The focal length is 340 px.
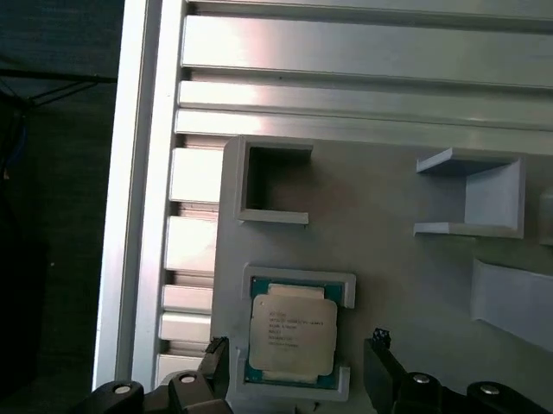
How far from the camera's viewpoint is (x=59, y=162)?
106.9cm

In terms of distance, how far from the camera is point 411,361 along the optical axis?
185 mm

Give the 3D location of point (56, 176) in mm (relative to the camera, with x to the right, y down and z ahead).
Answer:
(-688, -111, 1067)

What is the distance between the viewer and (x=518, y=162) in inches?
5.81

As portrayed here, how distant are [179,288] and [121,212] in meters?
0.055

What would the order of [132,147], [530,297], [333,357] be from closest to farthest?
1. [530,297]
2. [333,357]
3. [132,147]

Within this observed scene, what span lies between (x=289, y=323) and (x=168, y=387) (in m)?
0.078

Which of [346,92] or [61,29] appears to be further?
[61,29]

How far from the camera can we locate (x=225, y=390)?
5.02 inches

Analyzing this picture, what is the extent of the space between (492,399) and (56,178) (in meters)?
1.237

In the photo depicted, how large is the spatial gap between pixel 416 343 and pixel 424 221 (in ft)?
0.219

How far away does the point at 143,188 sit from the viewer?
20.3 cm

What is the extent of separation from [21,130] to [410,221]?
47.32 inches

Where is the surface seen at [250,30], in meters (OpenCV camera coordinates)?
(-0.015, -0.106, 0.199)

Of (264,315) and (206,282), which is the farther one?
(206,282)

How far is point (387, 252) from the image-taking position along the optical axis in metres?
0.187

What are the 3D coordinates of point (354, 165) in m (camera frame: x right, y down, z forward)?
(0.044, -0.026, 0.189)

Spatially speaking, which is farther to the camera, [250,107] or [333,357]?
[250,107]

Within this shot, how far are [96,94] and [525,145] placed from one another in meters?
1.180

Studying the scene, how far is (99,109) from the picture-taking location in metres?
1.071

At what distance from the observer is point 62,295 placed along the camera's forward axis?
1.049 meters

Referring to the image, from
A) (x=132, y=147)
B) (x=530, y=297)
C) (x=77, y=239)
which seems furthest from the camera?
(x=77, y=239)

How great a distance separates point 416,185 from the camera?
0.187m
